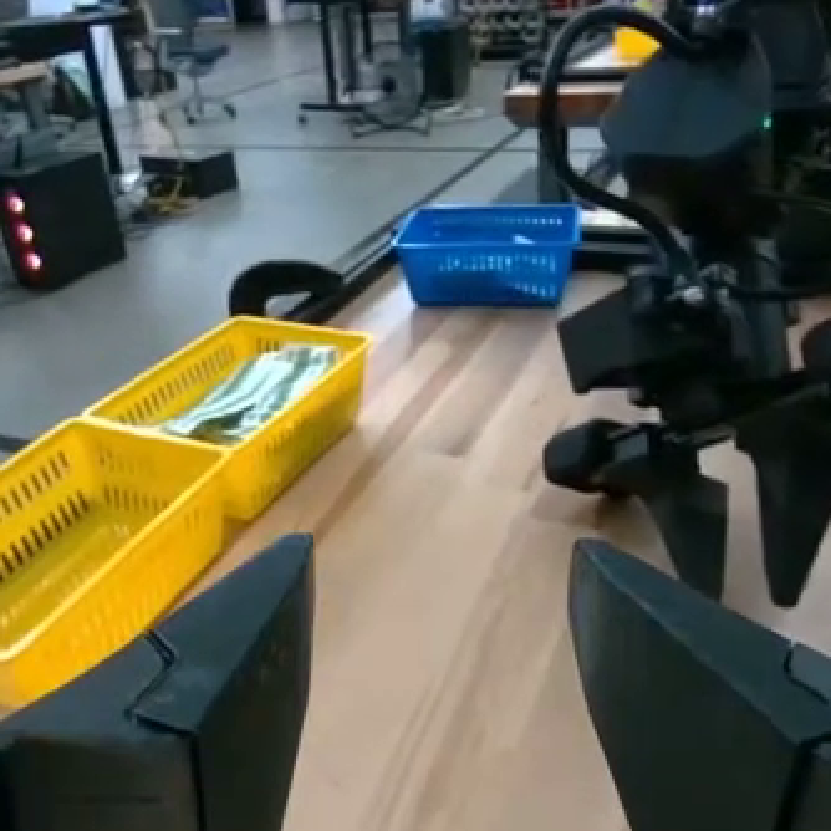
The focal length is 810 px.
- the blue bin at (486,255) physical width (millimetres): 141
- far object the yellow bin at (16,588) vs the blue bin at (486,255): blue bin
- 3D distance between the blue bin at (486,255) and the yellow bin at (16,588) (millimetres): 439
